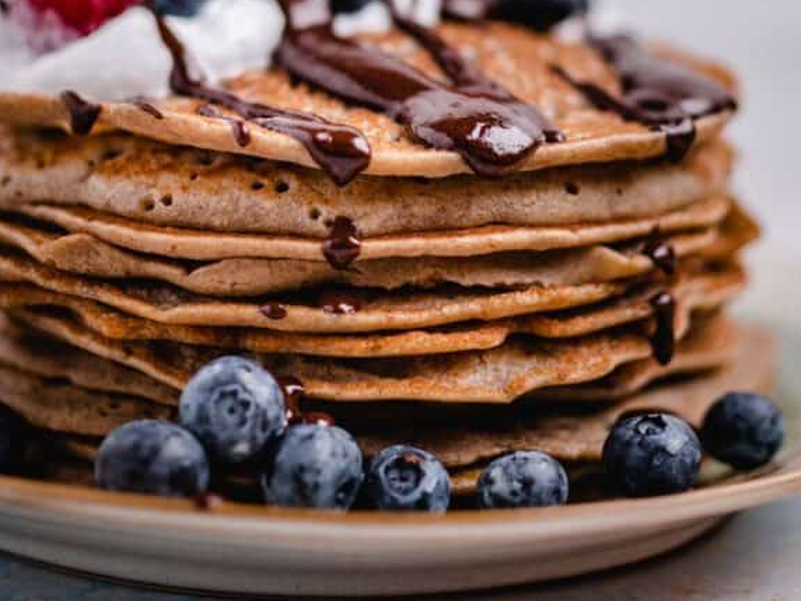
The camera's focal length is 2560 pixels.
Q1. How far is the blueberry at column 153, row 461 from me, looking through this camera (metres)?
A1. About 0.351 m

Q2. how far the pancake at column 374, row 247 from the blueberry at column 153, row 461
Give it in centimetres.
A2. About 4.6 cm

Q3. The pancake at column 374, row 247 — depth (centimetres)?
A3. About 37.3 cm

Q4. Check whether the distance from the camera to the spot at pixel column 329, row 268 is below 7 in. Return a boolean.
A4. False

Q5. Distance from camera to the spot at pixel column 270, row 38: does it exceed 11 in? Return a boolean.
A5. True

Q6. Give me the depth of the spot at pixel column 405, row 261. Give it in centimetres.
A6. About 38.2 cm

